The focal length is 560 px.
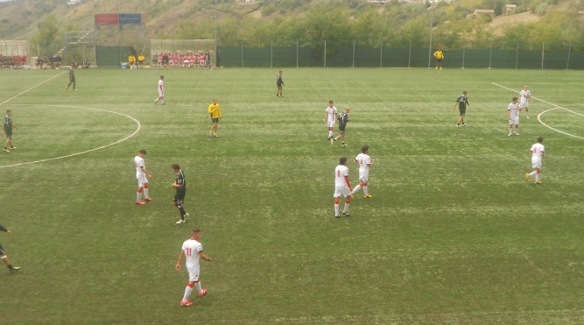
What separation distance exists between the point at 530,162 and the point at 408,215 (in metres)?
8.82

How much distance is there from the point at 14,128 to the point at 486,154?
22.6 meters

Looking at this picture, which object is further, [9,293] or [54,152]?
[54,152]

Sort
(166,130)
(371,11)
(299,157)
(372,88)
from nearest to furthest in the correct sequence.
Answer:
(299,157) < (166,130) < (372,88) < (371,11)

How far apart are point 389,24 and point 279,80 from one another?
42039 mm

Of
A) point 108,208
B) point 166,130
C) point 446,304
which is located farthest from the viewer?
point 166,130

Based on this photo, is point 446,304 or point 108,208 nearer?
point 446,304

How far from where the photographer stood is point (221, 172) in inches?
862

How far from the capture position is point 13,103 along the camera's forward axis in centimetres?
3631

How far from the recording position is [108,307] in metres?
12.1

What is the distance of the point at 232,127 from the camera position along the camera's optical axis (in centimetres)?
2983

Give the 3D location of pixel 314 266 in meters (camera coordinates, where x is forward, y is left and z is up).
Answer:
(13.98, -0.57, -2.59)

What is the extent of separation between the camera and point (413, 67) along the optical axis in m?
63.5

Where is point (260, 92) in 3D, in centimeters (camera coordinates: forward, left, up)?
(4168, 235, 521)

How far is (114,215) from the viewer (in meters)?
17.4

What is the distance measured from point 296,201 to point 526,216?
7.21 m

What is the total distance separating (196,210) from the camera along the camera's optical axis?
703 inches

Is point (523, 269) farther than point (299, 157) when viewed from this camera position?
No

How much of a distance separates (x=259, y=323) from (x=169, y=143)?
16.2m

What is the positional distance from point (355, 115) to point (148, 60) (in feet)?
128

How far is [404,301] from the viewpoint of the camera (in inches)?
489

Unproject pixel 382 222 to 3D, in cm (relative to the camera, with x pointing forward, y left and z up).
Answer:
(1687, -270, -181)

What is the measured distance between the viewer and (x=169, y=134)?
1105 inches
